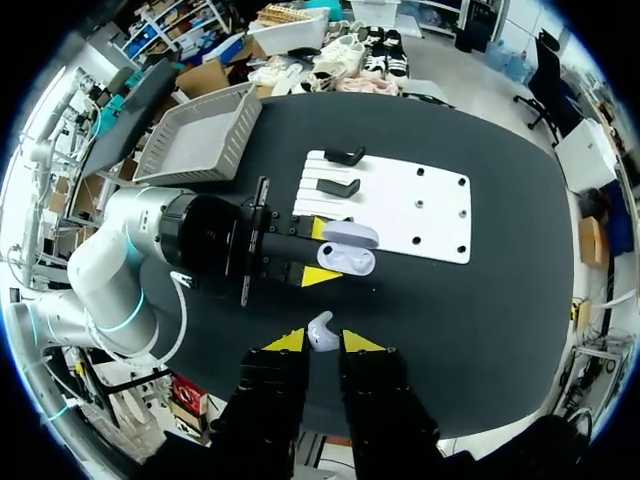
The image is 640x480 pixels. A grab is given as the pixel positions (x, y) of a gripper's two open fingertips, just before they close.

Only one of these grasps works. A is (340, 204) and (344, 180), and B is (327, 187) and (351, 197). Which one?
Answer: A

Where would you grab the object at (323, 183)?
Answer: [[337, 204], [340, 180]]

